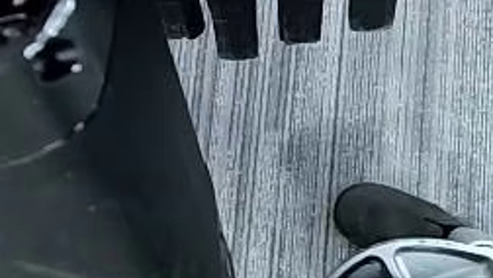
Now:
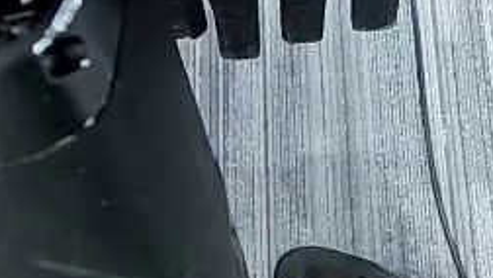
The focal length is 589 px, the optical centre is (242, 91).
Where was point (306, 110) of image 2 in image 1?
[384, 47]
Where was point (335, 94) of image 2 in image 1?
[417, 34]
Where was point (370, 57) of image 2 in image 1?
out of view
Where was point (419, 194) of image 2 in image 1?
out of view
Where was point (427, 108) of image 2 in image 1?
out of view
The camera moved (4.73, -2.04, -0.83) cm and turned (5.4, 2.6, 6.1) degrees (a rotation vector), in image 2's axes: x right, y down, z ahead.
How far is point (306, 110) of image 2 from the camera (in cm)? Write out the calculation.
Match in image 1: (384, 47)
Lens distortion: small
With the camera's turn undone = (384, 47) rotated by (-5.4, -2.6, -6.1) degrees = (353, 89)
Parallax in x = 353 − 306 = 47 px
Pixels from centre = 353 − 242 = 111 px
Depth = (focal length × move right − pixels from centre × move ahead) ÷ parallax = (589 × 4.73 − 111 × (-0.83)) ÷ 47 = (2785.97 − (-92.13)) ÷ 47 = 2878.1 ÷ 47 = 61.2 cm
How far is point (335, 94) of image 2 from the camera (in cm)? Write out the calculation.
Match in image 1: (417, 34)
Lens distortion: small
With the camera's turn undone = (417, 34) rotated by (-5.4, -2.6, -6.1) degrees = (383, 73)
Parallax in x = 383 − 335 = 48 px
Pixels from centre = 383 − 242 = 141 px
Depth = (focal length × move right − pixels from centre × move ahead) ÷ parallax = (589 × 4.73 − 141 × (-0.83)) ÷ 48 = (2785.97 − (-117.03)) ÷ 48 = 2903 ÷ 48 = 60.5 cm
